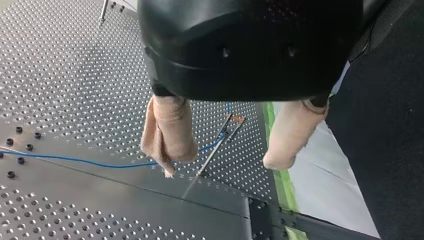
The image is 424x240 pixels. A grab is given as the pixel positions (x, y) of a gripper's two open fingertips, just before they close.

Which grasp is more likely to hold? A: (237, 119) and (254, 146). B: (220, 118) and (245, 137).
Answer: B

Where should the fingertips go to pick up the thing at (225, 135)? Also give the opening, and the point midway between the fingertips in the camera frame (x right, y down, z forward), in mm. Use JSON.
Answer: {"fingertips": [[207, 124], [248, 131]], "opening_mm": 89, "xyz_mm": [25, -2, 558]}

